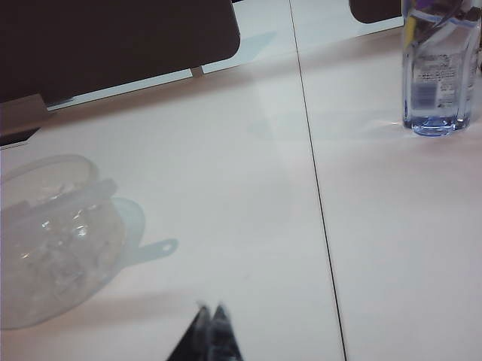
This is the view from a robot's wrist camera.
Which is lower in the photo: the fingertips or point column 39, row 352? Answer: point column 39, row 352
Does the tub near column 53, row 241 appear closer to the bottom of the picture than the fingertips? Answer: no
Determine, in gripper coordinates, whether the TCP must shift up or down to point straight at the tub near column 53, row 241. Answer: down
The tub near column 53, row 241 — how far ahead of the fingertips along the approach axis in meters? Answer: 0.150 metres
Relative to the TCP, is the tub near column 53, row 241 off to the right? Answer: no
